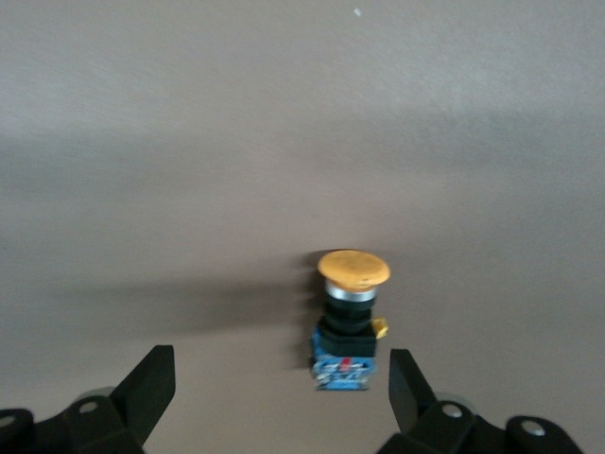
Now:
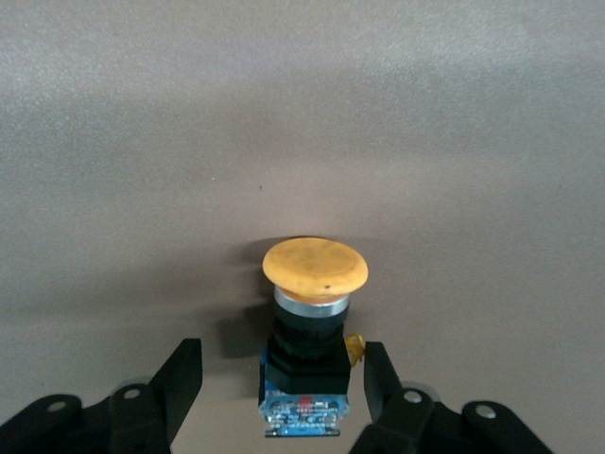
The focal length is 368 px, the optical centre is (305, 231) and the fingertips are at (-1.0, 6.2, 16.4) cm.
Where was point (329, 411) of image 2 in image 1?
[362, 370]
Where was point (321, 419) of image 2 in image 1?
[356, 376]
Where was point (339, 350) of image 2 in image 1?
[368, 326]
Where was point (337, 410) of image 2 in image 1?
[367, 369]
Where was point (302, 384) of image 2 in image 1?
[344, 349]
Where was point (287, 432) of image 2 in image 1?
[333, 386]
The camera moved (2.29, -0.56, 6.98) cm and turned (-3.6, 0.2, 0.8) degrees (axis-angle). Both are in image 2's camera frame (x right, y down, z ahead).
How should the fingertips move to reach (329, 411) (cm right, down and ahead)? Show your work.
In image 1: (362, 370)
Lens distortion: small
Corrected for the turn = (362, 370) rotated by (3.6, -0.2, -0.8) degrees = (361, 343)
Disparity in y = 343 - 411 = -68 px
Pixels from centre = 343 - 231 = 112 px
Depth = (focal length * move down - pixels from centre * move ahead) / disparity = (368 * (-0.56) - 112 * 6.98) / (-68) = (-206.08 - 781.76) / (-68) = -987.84 / (-68) = 14.5 cm
Right of the camera = (x - centre x) * depth / focal length = (329 - 305) * 14.5 / 368 = 0.9 cm
Down from the camera = (y - centre y) * depth / focal length = (411 - 231) * 14.5 / 368 = 7.1 cm
From the fingertips = (right, down, depth) - fingertips = (0.9, 7.1, 14.5) - (-1.0, 6.2, 16.4) = (1.9, 0.9, -1.9) cm
Would the fingertips close on that exact spot? yes
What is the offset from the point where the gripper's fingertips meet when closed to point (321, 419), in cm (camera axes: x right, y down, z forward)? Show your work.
In image 1: (356, 376)
Lens distortion: small
Corrected for the turn = (356, 376) rotated by (3.6, -0.2, -0.8) degrees = (355, 349)
Disparity in y = 349 - 419 = -70 px
Pixels from centre = 349 - 231 = 118 px
Depth = (focal length * move down - pixels from centre * move ahead) / disparity = (368 * (-0.56) - 118 * 6.98) / (-70) = (-206.08 - 823.64) / (-70) = -1029.72 / (-70) = 14.7 cm
Right of the camera = (x - centre x) * depth / focal length = (321 - 305) * 14.7 / 368 = 0.6 cm
Down from the camera = (y - centre y) * depth / focal length = (419 - 231) * 14.7 / 368 = 7.5 cm
From the fingertips = (right, down, depth) - fingertips = (0.6, 7.5, 14.7) - (-1.0, 6.2, 16.4) = (1.6, 1.3, -1.7) cm
Would the fingertips close on that exact spot? maybe
